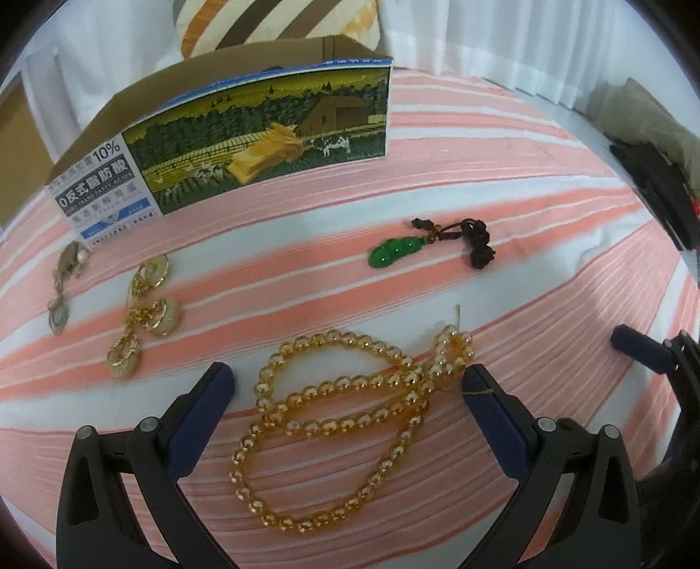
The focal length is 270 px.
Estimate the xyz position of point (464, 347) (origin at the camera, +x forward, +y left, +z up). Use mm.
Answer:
(115, -54, -27)

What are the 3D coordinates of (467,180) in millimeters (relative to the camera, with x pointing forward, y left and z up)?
(192, -98, 88)

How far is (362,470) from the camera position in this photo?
0.088 metres

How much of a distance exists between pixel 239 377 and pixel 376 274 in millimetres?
84

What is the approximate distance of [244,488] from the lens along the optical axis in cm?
8.0

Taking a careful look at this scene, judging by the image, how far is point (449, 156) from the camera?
21.3 centimetres

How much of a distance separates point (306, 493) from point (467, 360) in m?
0.090

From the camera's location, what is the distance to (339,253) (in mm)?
147

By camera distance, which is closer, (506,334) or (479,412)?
(479,412)

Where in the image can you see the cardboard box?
(105,184)

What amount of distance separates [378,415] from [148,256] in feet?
0.563

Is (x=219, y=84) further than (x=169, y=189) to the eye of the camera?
No

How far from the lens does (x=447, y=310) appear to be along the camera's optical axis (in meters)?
0.128

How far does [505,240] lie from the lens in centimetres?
15.6

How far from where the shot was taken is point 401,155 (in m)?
0.208

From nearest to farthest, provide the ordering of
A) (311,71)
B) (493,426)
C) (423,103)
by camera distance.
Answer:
(493,426) < (311,71) < (423,103)

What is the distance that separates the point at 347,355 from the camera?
115 millimetres

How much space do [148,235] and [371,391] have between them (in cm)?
18.4
